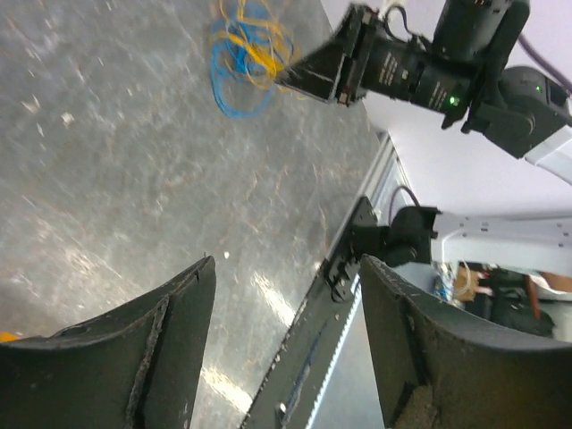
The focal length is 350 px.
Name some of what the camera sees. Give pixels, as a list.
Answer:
- cables [242, 54]

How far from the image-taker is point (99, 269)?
0.29 m

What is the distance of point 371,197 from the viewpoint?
0.70 metres

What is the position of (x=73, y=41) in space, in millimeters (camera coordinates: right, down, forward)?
(-183, -146, 291)

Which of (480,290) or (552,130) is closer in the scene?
(552,130)

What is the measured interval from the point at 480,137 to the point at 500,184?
0.13 meters

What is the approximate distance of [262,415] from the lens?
423mm

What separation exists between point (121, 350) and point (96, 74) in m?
0.31

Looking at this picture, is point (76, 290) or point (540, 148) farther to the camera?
point (540, 148)

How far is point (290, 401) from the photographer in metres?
0.46

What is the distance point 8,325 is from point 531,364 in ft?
1.01

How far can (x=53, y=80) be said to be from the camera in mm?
276

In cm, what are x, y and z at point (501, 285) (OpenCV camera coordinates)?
(194.3, 64.9, 321.1)

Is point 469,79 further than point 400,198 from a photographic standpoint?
No

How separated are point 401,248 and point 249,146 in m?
0.27

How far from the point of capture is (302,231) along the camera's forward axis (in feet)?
1.70

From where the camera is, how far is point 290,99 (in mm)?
520

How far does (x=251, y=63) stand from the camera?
457 mm
